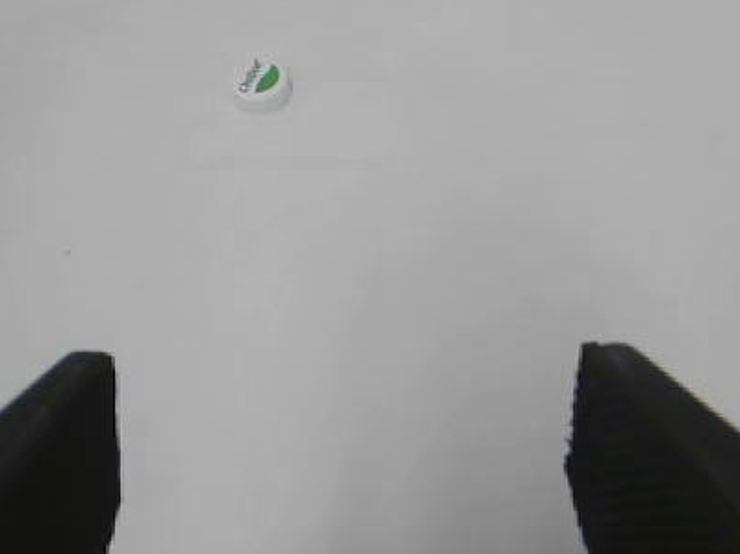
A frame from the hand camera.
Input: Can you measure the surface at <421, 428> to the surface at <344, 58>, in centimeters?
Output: Estimated: 21.3 centimeters.
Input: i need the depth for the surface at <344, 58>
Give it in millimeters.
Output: The depth is 478 millimeters.
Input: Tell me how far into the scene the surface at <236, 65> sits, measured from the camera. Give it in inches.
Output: 18.8 inches or so.
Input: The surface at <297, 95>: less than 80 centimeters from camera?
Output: yes
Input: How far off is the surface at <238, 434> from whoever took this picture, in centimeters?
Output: Its depth is about 36.7 centimeters.
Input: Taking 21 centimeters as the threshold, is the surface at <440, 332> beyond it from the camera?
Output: yes
